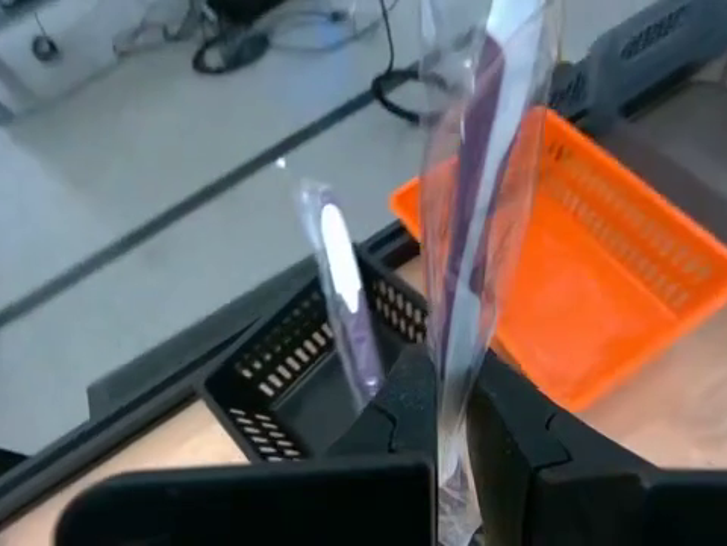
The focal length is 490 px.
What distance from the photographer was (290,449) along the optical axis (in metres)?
0.259

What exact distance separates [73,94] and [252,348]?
7.671ft

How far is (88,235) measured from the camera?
1675 mm

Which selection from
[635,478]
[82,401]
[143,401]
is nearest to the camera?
[635,478]

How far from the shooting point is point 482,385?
83 mm

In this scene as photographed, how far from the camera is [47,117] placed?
6.886ft

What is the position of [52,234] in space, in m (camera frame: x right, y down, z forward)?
(-1.036, -0.129, 1.723)

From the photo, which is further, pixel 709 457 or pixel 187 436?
pixel 187 436

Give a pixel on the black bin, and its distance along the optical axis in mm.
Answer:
(300, 372), 290 mm

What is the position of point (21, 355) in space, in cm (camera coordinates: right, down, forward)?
(-97.4, 23.7, 147.7)

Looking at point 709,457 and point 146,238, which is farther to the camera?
point 146,238

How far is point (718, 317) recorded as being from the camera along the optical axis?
0.827 feet

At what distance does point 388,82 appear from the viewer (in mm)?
1579

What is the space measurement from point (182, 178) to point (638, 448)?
169.6 cm

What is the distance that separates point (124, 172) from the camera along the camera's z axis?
70.77 inches

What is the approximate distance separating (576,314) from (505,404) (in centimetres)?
22.1

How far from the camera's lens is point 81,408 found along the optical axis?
1.330 metres

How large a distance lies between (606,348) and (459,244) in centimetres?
20.6

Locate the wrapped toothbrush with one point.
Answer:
(464, 228)
